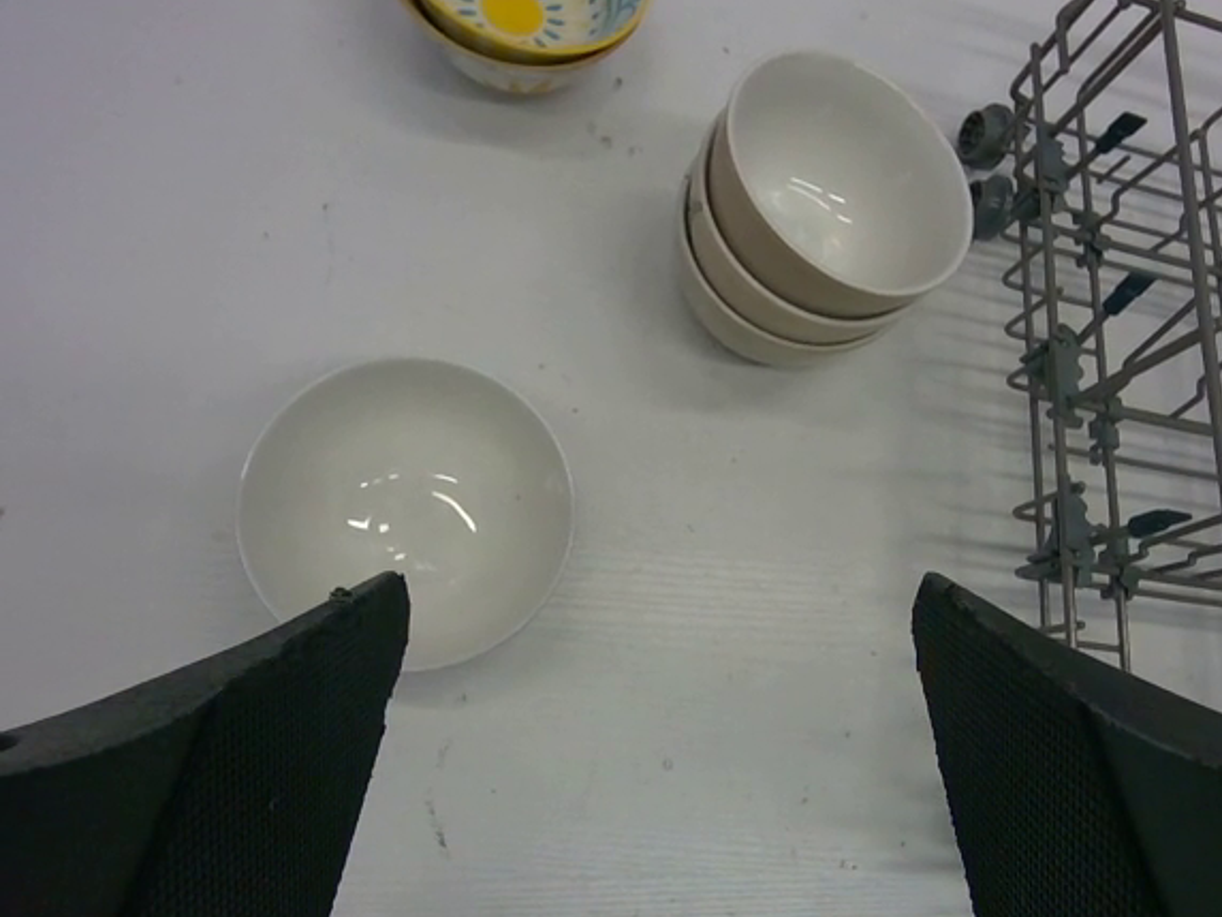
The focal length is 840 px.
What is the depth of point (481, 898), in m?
0.325
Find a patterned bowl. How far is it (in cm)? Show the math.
Pixel: (515, 16)
Edges: (430, 18), (639, 18)
Size in pixels = 639 - 430 = 209 px
True size ≈ 9.2 cm
Distance from the camera = focal length · true size / size in pixels = 840 · 9.2 / 209 = 37.0 cm
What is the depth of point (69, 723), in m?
0.085
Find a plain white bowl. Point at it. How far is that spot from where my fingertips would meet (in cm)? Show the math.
Where the fingertips would meet: at (651, 630), depth ≈ 14.8 cm
Plain white bowl: at (838, 184), depth ≈ 37.4 cm
Ahead = object depth - fingertip depth = 37.4 - 14.8 = 22.6 cm
Right of the fingertips ≈ 7.2 cm
Down from the fingertips ≈ -16.3 cm
Distance = √(ahead² + right² + down²) = √(22.6² + 7.2² + (-16.3)²) = 28.8 cm
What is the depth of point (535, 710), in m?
0.349
